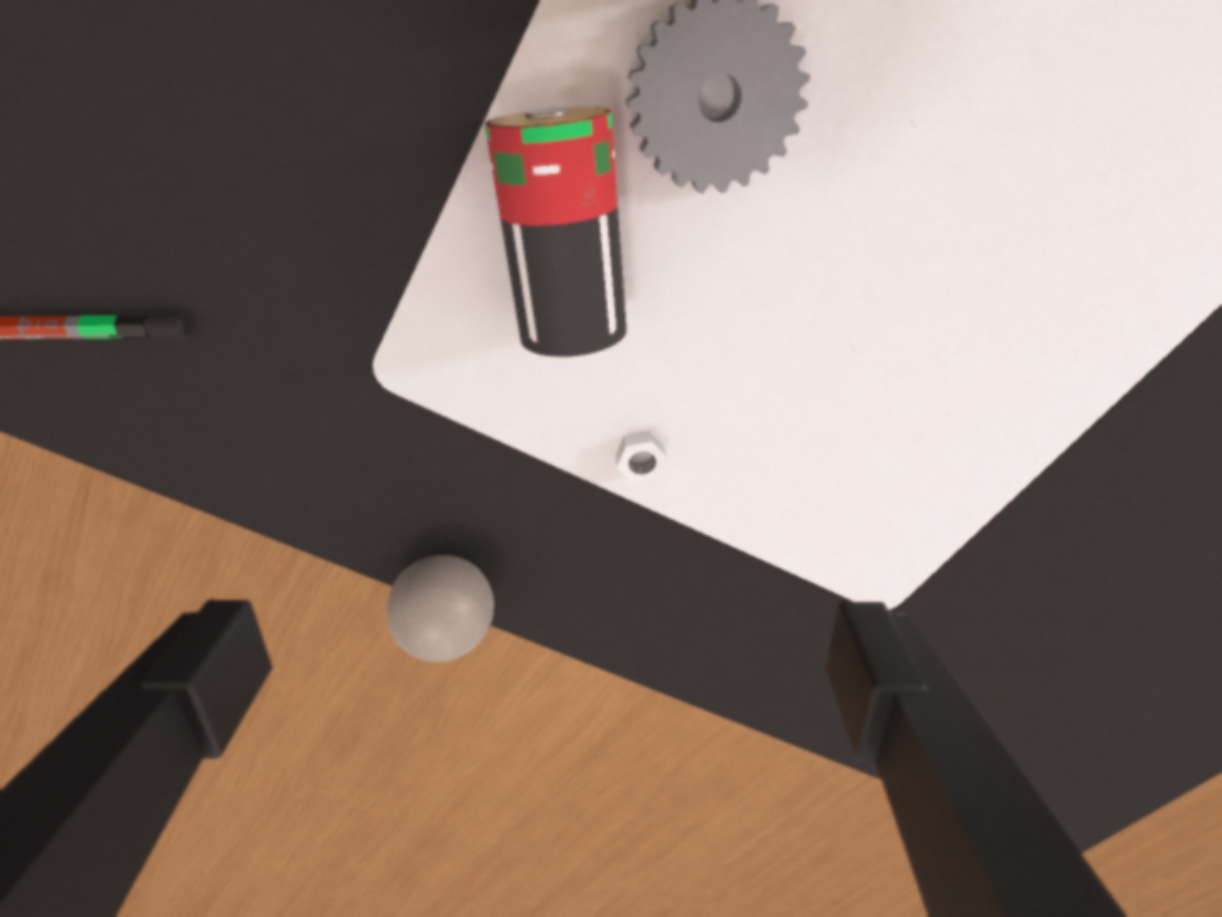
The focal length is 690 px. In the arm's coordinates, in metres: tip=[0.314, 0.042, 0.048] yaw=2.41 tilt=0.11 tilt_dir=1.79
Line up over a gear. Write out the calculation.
Gear: pixel (703, 55)
Where the gripper would land: (545, 328)
Offset right in the picture ≈ 0.045 m
Offset up in the picture ≈ 0.065 m
Picture right, in the arm's axes = (cos(yaw), sin(yaw)) = (cos(2.41), sin(2.41)) = (-0.744, 0.668)
Picture up, in the arm's axes = (-sin(yaw), cos(yaw)) = (-0.668, -0.744)
Move = offset right · picture right + offset up · picture up = 0.045 · (-0.744, 0.668) + 0.065 · (-0.668, -0.744) = (-0.077, -0.018) m
Target = tip + move = (0.314, 0.042) + (-0.077, -0.018) = (0.237, 0.024) m
Distance to move = √((-0.077)² + (-0.018)²) = 0.079 m
Lined up to begin with (within 0.02 m)? 0.079 ≥ 0.02, so no
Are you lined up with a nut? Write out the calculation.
Nut: pixel (640, 467)
Where the gripper would land: (545, 328)
Offset right in the picture ≈ 0.031 m
Offset up in the picture ≈ -0.068 m
Picture right, in the arm's axes = (cos(yaw), sin(yaw)) = (cos(2.41), sin(2.41)) = (-0.744, 0.668)
Picture up, in the arm's axes = (-sin(yaw), cos(yaw)) = (-0.668, -0.744)
Move = offset right · picture right + offset up · picture up = 0.031 · (-0.744, 0.668) + (-0.068) · (-0.668, -0.744) = (0.022, 0.071) m
Target = tip + move = (0.314, 0.042) + (0.022, 0.071) = (0.336, 0.113) m
Distance to move = √(0.022² + 0.071²) = 0.074 m
Lined up (within 0.02 m)? 0.074 ≥ 0.02, so no
